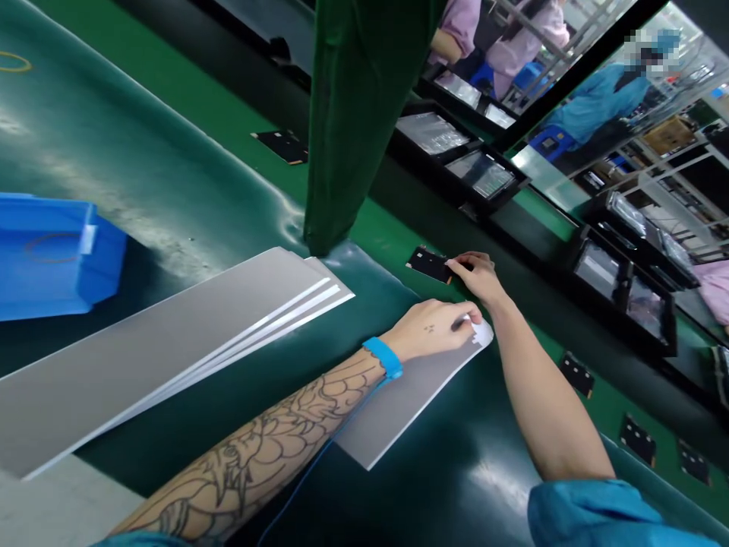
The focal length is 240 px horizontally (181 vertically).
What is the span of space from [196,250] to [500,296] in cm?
42.2

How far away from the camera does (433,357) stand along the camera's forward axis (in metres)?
0.338

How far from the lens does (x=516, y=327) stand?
1.003 feet

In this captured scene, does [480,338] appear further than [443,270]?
No

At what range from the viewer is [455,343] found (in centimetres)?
28.1

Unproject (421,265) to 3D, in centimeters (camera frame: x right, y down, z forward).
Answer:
(10.1, -1.8, 40.9)

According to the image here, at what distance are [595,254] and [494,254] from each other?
1.306 feet

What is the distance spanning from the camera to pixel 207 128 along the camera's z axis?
502 millimetres

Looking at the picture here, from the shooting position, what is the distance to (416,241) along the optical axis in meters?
0.434

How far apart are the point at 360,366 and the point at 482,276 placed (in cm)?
25.4

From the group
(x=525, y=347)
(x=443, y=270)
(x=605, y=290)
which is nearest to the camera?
(x=525, y=347)

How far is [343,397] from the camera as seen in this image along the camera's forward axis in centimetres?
25.3

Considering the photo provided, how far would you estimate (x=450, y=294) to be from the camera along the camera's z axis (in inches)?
15.42

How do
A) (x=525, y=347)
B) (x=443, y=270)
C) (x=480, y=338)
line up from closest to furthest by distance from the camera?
(x=525, y=347) → (x=480, y=338) → (x=443, y=270)

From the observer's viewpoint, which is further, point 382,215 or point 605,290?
point 605,290

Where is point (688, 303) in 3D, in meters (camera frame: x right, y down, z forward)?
(1.243, 0.155, 0.656)

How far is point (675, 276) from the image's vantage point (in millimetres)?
569

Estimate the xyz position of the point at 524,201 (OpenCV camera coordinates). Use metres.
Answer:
(0.455, -0.278, 0.593)

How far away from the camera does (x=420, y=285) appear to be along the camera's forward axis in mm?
386

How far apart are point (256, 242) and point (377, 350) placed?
252 millimetres

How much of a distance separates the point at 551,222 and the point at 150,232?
2.777 feet

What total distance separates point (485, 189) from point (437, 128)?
0.254 meters

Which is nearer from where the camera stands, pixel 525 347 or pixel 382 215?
pixel 525 347
